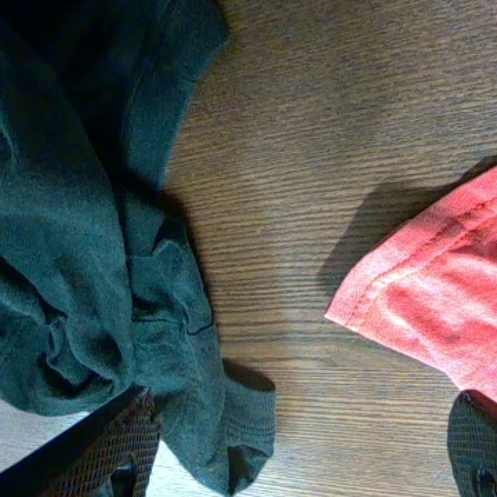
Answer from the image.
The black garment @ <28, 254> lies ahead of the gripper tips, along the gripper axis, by 6.7 centimetres.
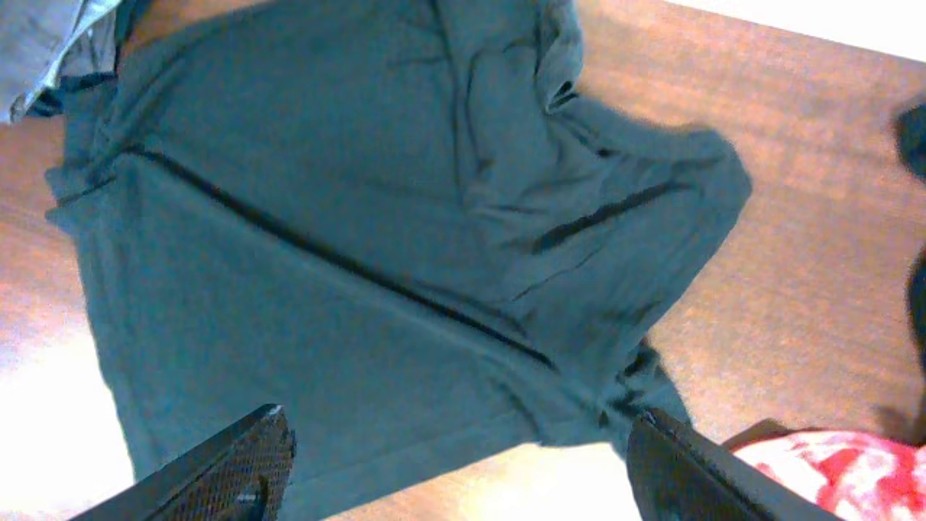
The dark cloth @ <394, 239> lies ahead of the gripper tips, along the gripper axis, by 33.9 centimetres.
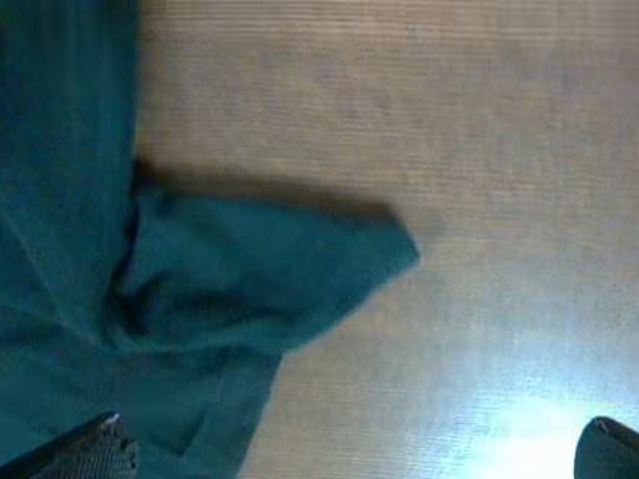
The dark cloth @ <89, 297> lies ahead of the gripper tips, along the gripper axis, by 12.3 centimetres.
